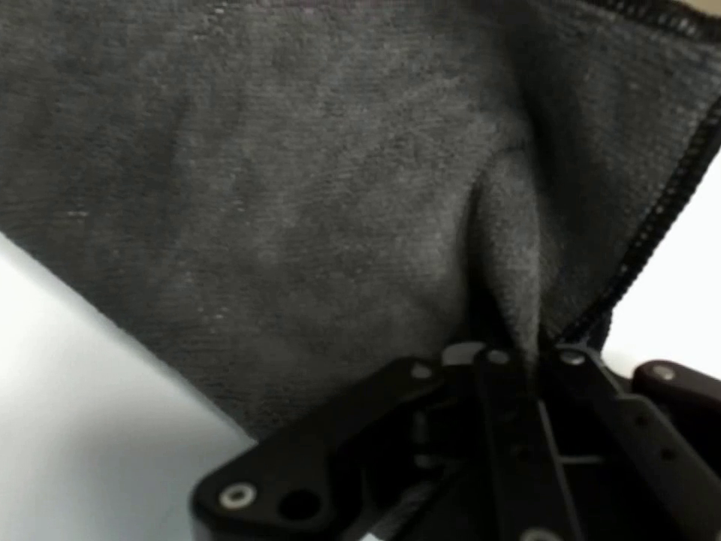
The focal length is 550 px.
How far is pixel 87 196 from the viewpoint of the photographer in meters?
0.166

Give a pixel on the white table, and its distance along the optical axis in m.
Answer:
(13, 390), 0.169 m

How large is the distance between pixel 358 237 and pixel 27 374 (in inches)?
4.14

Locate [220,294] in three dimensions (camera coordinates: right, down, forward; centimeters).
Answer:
(-4.1, 0.7, 16.6)

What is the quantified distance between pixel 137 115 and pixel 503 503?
0.150m

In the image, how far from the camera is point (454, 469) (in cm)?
12.3

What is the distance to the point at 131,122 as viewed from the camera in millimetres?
169

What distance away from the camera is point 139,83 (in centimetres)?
17.0

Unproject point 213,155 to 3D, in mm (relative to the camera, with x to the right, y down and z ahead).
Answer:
(-44, -35, 171)

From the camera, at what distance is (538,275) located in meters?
0.149

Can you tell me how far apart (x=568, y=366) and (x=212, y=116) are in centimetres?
12.5

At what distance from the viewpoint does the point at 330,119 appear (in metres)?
0.174

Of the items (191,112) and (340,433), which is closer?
(340,433)

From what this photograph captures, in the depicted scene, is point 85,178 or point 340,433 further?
point 85,178

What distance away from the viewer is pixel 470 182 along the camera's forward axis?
0.162 m

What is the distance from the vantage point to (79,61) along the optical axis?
16.7 cm

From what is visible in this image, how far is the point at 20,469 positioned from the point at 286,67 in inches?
5.64

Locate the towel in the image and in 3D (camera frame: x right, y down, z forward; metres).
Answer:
(291, 187), at (-0.021, -0.025, 0.171)

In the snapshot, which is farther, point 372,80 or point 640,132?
point 372,80
